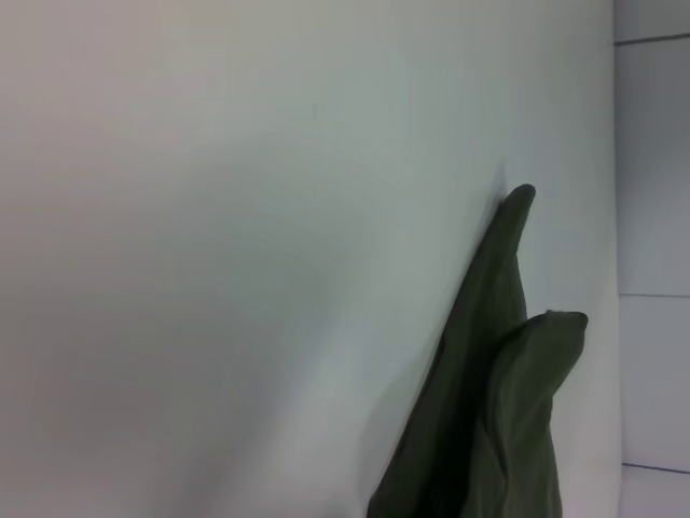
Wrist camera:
the spot at pixel (x=579, y=31) depth (centimeters):
58.7
viewer distance to the spot at pixel (x=248, y=321) (centimeters):
13.2
the spot at pixel (x=224, y=412) distance from lens (centimeters):
12.6
